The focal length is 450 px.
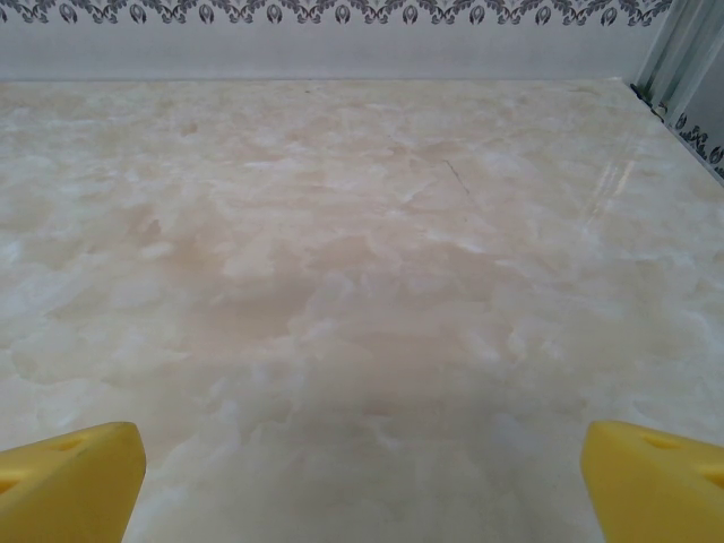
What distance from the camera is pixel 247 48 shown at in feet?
1.332

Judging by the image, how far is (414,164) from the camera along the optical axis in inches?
12.05

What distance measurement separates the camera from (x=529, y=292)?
0.752 feet

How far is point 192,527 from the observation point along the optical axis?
15.4cm

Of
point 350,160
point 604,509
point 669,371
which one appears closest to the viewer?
point 604,509

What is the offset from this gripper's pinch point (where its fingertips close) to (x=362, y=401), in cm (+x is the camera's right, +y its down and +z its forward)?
(-0.1, 1.7, 9.4)

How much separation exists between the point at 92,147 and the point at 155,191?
80mm

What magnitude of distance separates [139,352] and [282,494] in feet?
0.309

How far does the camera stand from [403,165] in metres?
0.305

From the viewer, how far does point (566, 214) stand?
27.2cm

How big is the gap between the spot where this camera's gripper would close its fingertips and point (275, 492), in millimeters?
88

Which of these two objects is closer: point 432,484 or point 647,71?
point 432,484

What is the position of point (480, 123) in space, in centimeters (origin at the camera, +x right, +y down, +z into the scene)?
(9.2, -11.9, 34.6)

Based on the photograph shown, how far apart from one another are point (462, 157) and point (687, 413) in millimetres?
201

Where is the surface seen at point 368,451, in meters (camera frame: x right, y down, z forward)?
(0.002, 0.069, 0.173)

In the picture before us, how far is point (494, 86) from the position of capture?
0.390 m

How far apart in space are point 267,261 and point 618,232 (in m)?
0.205

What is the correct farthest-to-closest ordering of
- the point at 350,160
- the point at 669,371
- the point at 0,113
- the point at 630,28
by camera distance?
the point at 630,28 → the point at 0,113 → the point at 350,160 → the point at 669,371

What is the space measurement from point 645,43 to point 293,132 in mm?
345

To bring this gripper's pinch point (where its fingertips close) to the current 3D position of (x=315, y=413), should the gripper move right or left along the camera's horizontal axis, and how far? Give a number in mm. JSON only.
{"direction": "left", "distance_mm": 20}

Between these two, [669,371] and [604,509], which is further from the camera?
[669,371]

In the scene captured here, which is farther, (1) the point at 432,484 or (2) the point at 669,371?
(2) the point at 669,371

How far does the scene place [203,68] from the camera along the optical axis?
41.8 cm

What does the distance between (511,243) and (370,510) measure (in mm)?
162

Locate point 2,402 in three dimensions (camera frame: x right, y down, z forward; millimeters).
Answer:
(-151, 53, 185)

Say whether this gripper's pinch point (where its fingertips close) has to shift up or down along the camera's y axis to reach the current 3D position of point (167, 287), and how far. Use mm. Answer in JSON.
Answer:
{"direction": "up", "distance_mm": 29}

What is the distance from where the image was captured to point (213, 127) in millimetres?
336
